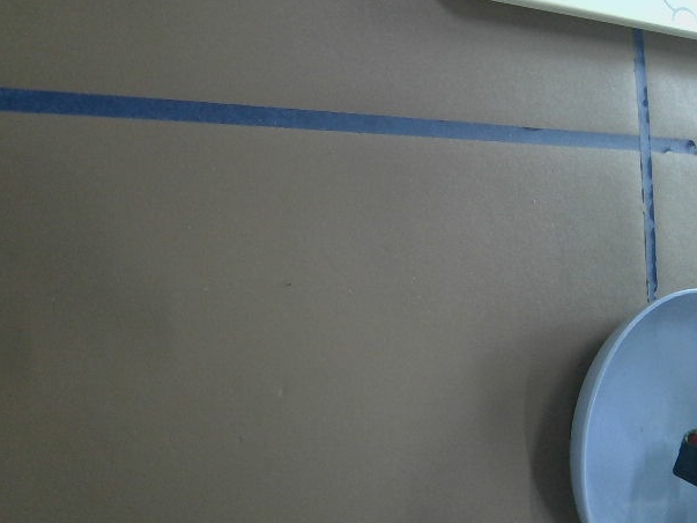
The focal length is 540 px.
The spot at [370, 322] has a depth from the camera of 0.282 m.
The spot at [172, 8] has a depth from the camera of 0.252 m.
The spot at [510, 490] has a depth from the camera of 0.311 m.
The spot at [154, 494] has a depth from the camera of 0.239 m.
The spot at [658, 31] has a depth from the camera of 0.372 m.
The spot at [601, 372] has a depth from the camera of 0.305 m.
